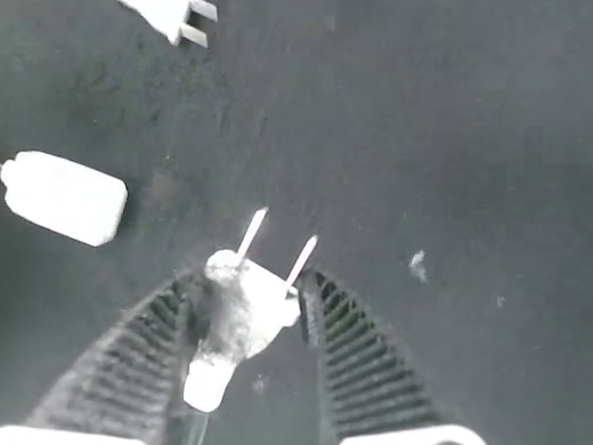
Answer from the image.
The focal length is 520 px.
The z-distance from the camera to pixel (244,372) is 27.8 cm.
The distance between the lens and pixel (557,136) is 26.7 cm.
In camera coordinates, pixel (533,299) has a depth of 27.9 cm.
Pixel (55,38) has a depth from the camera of 24.7 cm.
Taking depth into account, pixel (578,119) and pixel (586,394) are 14.7 cm apart.
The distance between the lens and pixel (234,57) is 25.3 cm.
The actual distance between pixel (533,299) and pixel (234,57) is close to 19.9 cm.
